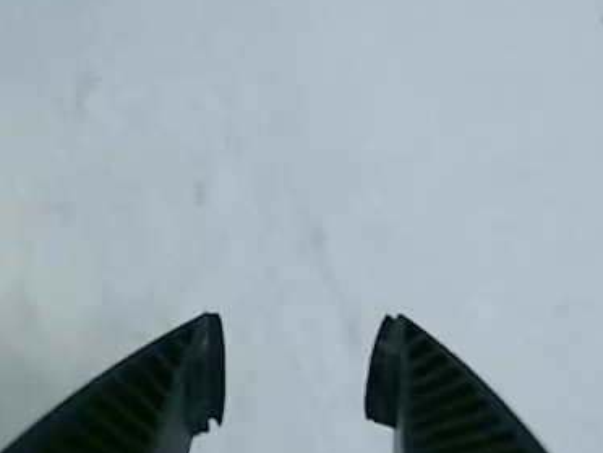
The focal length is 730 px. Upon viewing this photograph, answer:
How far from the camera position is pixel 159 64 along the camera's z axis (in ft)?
0.858

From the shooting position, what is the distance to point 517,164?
0.253m

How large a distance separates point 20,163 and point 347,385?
0.429 ft

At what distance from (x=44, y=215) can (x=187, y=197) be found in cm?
4.7

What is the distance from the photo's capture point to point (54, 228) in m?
0.235

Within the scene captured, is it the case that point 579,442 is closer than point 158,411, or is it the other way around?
point 158,411

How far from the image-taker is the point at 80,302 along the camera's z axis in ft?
0.740

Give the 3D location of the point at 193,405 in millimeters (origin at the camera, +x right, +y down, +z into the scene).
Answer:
(-18, 30, 120)

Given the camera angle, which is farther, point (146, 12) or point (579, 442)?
point (146, 12)

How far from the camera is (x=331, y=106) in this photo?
258 millimetres

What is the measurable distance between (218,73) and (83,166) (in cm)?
5.8

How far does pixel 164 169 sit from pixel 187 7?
0.221ft

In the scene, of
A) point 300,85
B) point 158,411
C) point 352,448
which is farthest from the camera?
point 300,85

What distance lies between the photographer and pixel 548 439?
0.218m

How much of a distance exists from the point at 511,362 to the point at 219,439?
9.2 centimetres

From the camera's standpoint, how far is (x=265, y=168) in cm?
24.7

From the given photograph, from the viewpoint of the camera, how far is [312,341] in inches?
8.86

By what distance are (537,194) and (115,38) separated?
0.158 metres

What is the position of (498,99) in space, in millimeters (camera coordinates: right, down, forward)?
(69, -45, 263)

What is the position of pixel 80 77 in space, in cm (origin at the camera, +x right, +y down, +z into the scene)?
(-7.8, -5.3, 25.8)

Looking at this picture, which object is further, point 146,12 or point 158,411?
point 146,12

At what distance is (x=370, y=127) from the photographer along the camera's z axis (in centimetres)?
25.6

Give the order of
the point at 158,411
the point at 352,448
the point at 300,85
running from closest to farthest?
the point at 158,411 → the point at 352,448 → the point at 300,85
